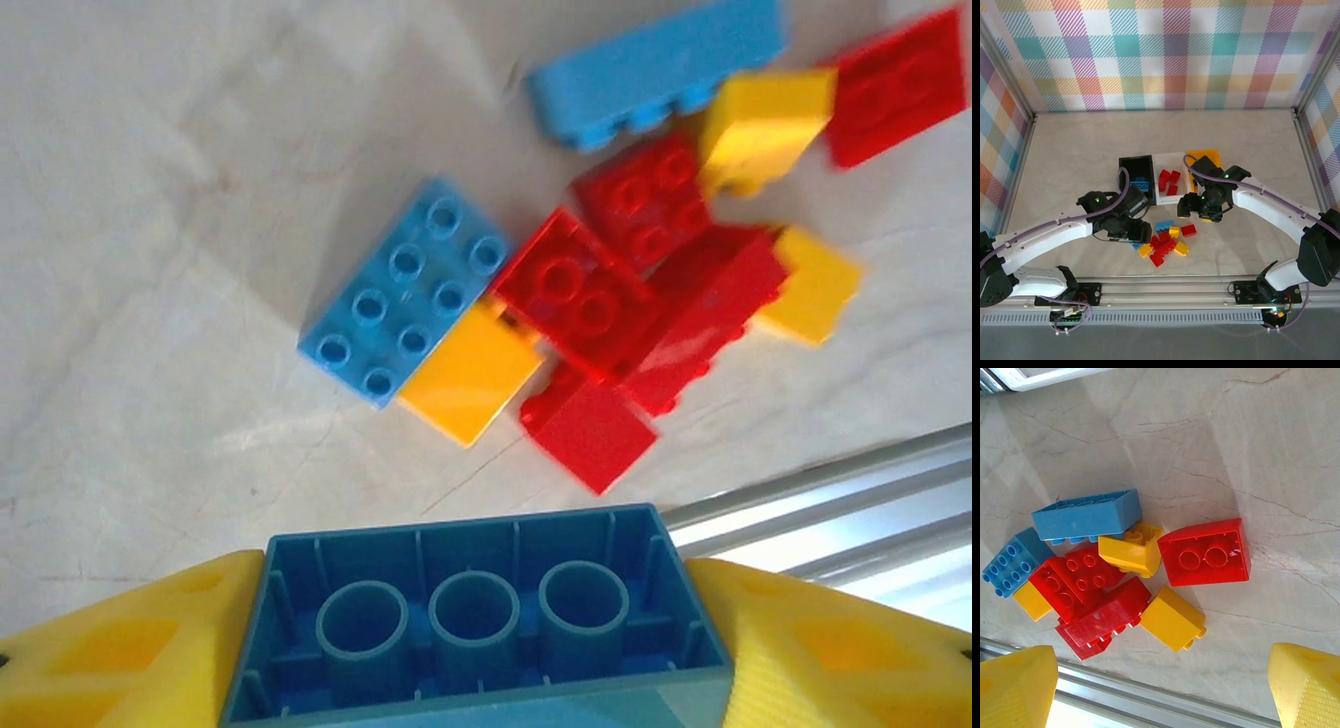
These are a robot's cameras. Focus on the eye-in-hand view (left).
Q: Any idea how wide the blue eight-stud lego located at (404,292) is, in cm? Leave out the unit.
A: 3.1
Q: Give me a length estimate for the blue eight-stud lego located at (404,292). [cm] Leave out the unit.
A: 6.2
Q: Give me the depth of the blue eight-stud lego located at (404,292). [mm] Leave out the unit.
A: 169
